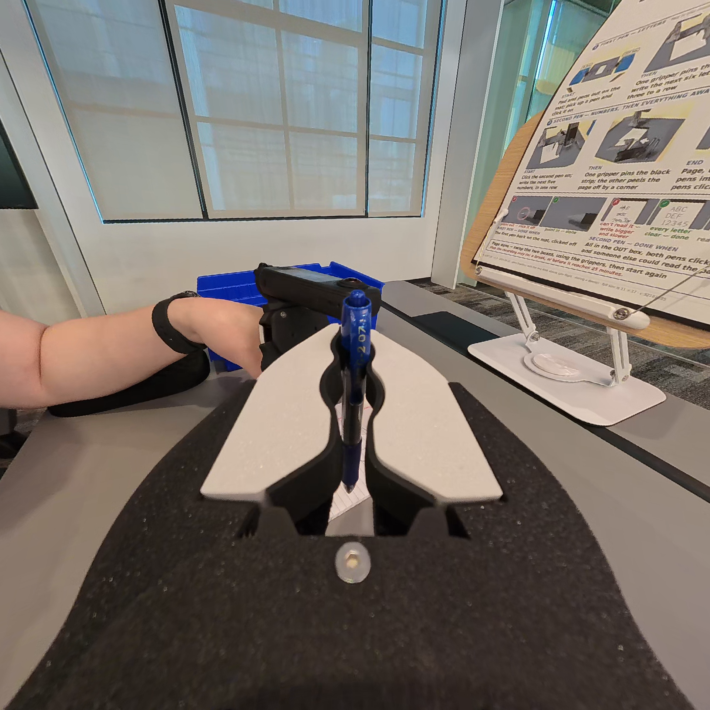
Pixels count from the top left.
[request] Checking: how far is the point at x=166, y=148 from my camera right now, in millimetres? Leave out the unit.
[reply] 2224
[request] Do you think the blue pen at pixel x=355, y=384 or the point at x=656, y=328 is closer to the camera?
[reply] blue pen at pixel x=355, y=384
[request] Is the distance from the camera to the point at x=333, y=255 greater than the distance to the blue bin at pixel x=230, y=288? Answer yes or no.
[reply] Yes
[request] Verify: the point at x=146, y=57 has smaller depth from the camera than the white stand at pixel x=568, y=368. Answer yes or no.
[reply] No
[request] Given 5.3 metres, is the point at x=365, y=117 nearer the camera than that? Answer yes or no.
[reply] Yes
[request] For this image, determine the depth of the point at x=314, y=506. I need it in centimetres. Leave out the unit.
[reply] 7
